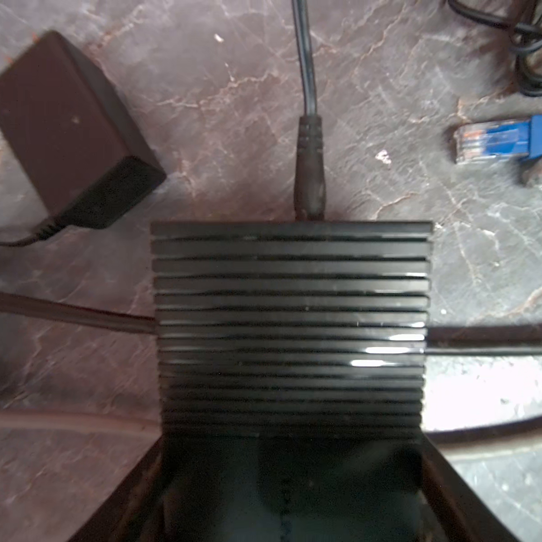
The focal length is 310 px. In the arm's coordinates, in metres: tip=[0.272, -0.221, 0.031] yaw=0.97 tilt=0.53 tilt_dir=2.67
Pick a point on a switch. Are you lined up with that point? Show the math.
Switch: at (290, 305)
Going straight down, the gripper lands at: (286, 445)
Gap right in the picture: about 0.003 m
Gap up in the picture: about 0.041 m
Picture right, in the arm's axes = (cos(yaw), sin(yaw)) = (cos(0.97), sin(0.97)) = (0.565, 0.825)
Picture up, in the arm's axes = (-sin(yaw), cos(yaw)) = (-0.825, 0.565)
Move = gap right * picture right + gap up * picture up = 0.003 * (0.565, 0.825) + 0.041 * (-0.825, 0.565) = (-0.032, 0.026) m
New position = tip + move = (0.272, -0.221) + (-0.032, 0.026) = (0.240, -0.195) m
Distance to move = sqrt((-0.032)^2 + 0.026^2) = 0.041 m
Lined up (within 0.02 m)? 0.041 >= 0.02, so no
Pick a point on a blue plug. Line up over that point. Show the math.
Blue plug: at (492, 140)
Going straight down, the gripper lands at: (286, 445)
Gap right in the picture: about 0.073 m
Gap up in the picture: about 0.094 m
Picture right, in the arm's axes = (cos(yaw), sin(yaw)) = (cos(0.97), sin(0.97)) = (0.565, 0.825)
Picture up, in the arm's axes = (-sin(yaw), cos(yaw)) = (-0.825, 0.565)
Move = gap right * picture right + gap up * picture up = 0.073 * (0.565, 0.825) + 0.094 * (-0.825, 0.565) = (-0.036, 0.113) m
New position = tip + move = (0.272, -0.221) + (-0.036, 0.113) = (0.236, -0.108) m
Distance to move = sqrt((-0.036)^2 + 0.113^2) = 0.119 m
Lined up to begin with (within 0.02 m)? 0.119 >= 0.02, so no
